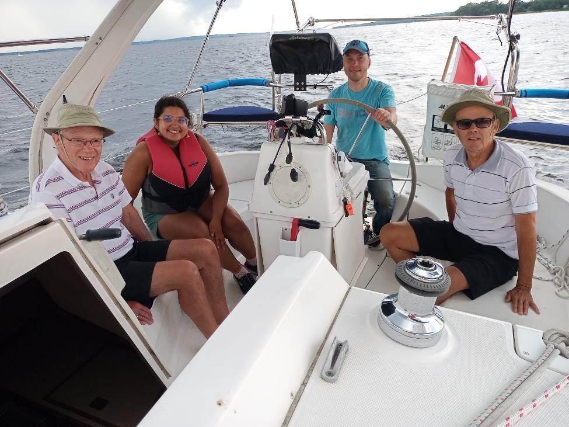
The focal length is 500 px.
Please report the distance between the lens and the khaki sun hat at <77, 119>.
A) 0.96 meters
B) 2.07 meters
B

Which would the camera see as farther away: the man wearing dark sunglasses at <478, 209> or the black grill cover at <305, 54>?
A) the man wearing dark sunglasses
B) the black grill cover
B

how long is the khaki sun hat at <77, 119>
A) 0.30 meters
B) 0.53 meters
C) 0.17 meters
A

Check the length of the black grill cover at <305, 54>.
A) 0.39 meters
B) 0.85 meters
A

